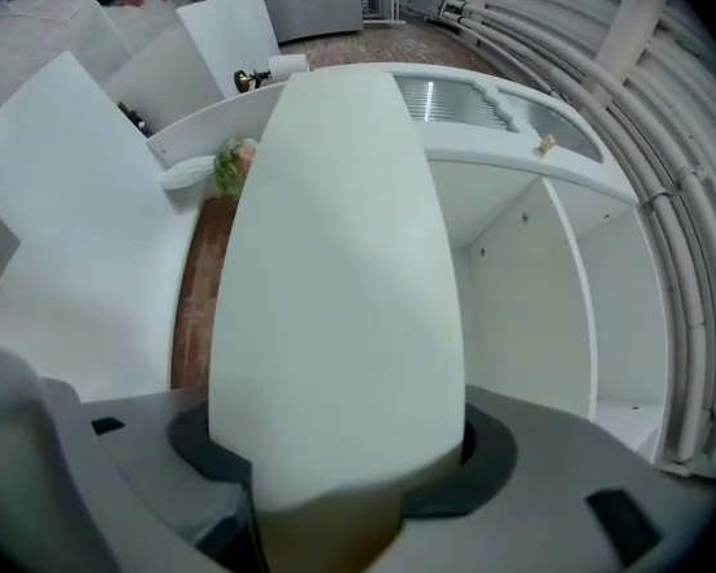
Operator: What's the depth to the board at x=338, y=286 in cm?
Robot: 5.9 cm
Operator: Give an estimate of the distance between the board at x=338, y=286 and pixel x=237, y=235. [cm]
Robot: 4.2 cm
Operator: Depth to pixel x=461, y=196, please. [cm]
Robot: 24.1 cm
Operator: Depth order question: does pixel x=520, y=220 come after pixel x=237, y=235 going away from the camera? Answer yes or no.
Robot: Yes
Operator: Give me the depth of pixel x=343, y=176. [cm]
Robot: 6.8 cm
